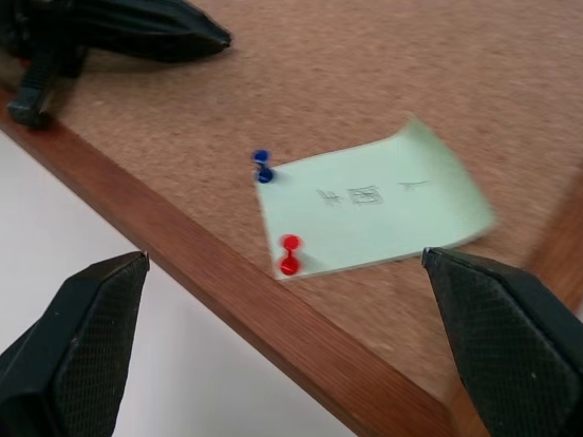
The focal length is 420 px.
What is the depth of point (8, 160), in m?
0.20
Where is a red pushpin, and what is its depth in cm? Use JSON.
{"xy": [288, 255], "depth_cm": 13.8}
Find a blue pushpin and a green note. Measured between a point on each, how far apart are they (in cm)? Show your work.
Blue pushpin: at (263, 165), depth ≈ 15.8 cm
Green note: at (377, 210), depth ≈ 14.9 cm
Offset in the image plane ≈ 4.4 cm
Depth offset = 15.8 - 14.9 = 0.9 cm
Total distance = √(offset in the image plane² + depth offset²) = √(4.4² + 0.9²) = 4.5 cm
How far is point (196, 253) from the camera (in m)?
0.14
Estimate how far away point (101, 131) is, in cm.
18.9
